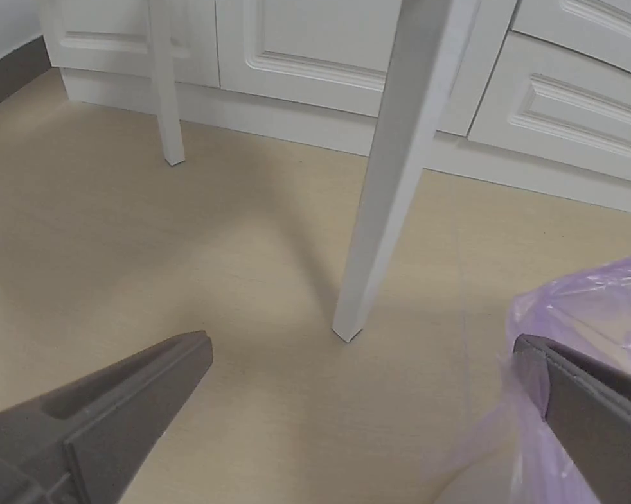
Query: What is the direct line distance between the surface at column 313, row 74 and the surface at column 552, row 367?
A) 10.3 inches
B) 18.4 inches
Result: B
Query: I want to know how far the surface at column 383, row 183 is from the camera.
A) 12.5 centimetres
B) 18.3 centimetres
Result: B
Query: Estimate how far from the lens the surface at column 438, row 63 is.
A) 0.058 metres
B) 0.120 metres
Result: B
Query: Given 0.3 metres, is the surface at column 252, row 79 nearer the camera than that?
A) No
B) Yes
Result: A
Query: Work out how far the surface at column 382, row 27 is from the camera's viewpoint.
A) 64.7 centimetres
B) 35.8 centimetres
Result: B
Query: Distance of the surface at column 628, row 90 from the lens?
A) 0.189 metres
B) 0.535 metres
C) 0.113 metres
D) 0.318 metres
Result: D
